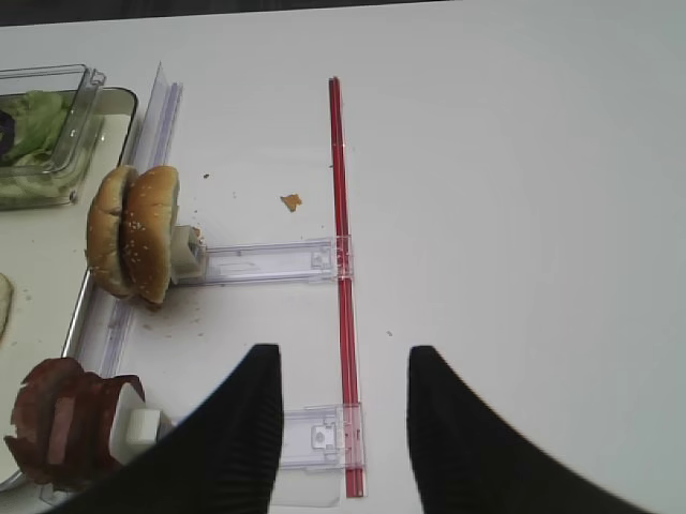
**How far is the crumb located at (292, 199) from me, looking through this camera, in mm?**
~445 mm.

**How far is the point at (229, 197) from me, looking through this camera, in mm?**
~449 mm.

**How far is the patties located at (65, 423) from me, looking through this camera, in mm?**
~272 mm.

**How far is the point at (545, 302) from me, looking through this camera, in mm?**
~377 mm.

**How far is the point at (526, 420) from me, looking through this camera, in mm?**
~328 mm.

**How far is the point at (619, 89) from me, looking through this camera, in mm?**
~509 mm.

